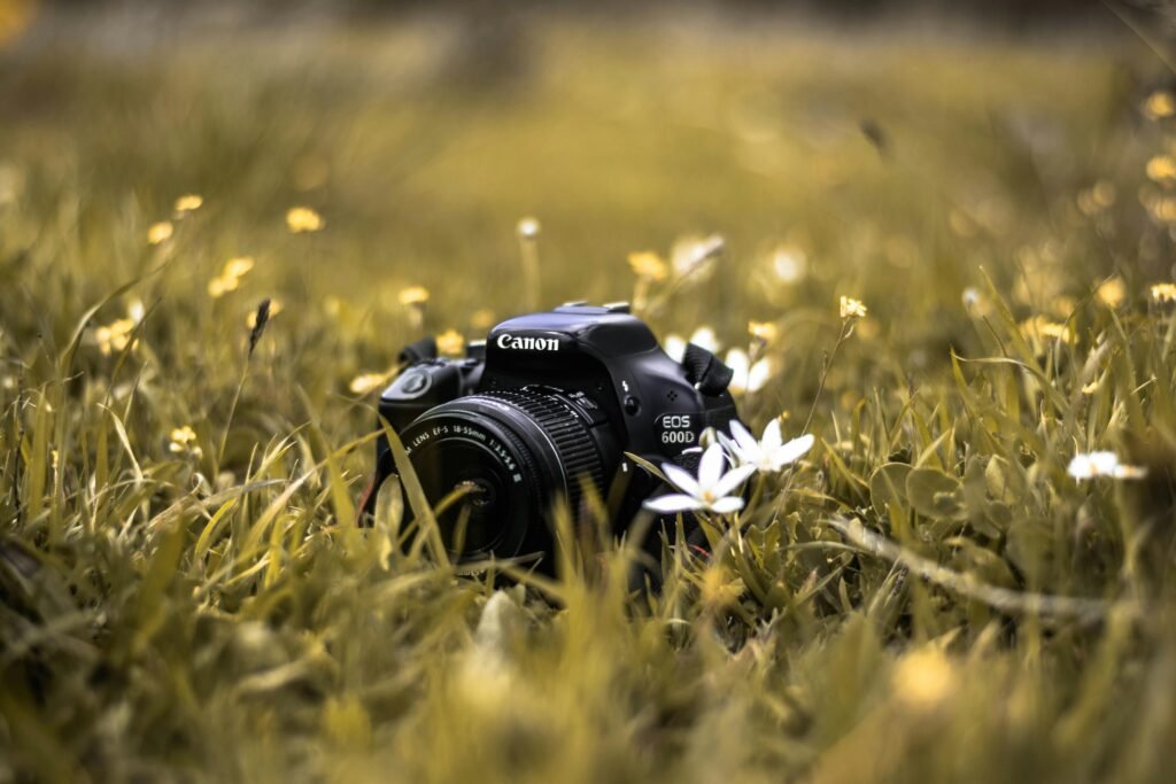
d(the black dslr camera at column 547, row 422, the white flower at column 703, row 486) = 79 mm
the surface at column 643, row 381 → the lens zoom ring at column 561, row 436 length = 47 mm
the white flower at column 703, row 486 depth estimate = 606 mm
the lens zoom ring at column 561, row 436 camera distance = 661 mm
